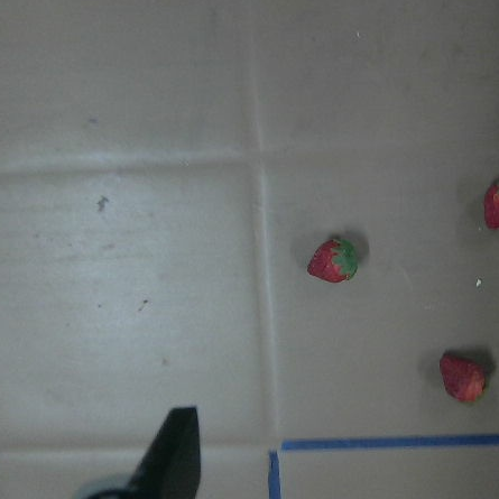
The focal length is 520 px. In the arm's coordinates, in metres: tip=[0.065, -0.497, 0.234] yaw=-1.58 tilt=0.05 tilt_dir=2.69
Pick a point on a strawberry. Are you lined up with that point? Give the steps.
Strawberry: at (332, 264)
Spot straight below the gripper: (341, 269)
Offset right in the image ≈ -0.006 m
Offset up in the image ≈ 0.004 m
Image right, in the arm's axes = (cos(yaw), sin(yaw)) = (cos(-1.58), sin(-1.58)) = (-0.009, -1.000)
Image up, in the arm's axes = (-sin(yaw), cos(yaw)) = (1.000, -0.009)
Move = offset right · image right + offset up · image up = -0.006 · (-0.009, -1.000) + 0.004 · (1.000, -0.009) = (0.004, 0.006) m
New position = tip + move = (0.065, -0.497) + (0.004, 0.006) = (0.069, -0.491) m
Length of the move = √(0.004² + 0.006²) = 0.007 m
Lined up (within 0.02 m)? 0.007 < 0.02, so yes
